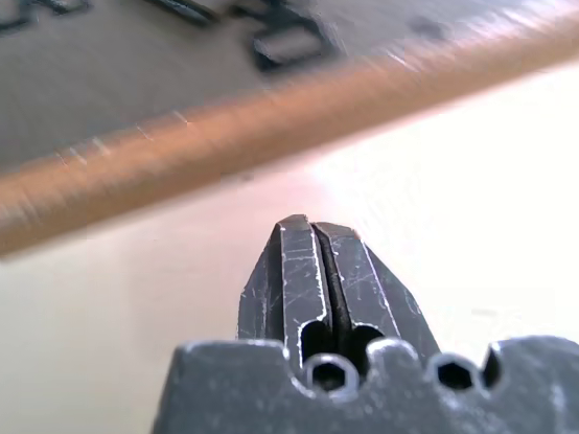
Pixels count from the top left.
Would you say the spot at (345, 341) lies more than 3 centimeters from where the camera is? yes
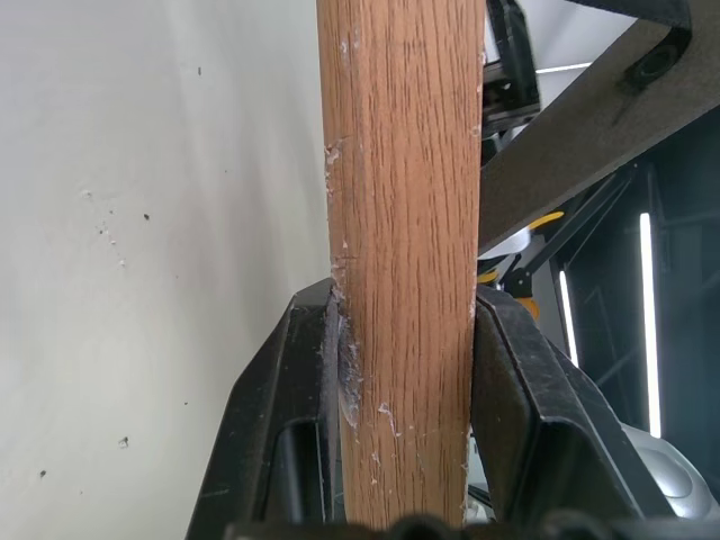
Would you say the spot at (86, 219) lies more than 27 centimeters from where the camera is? no
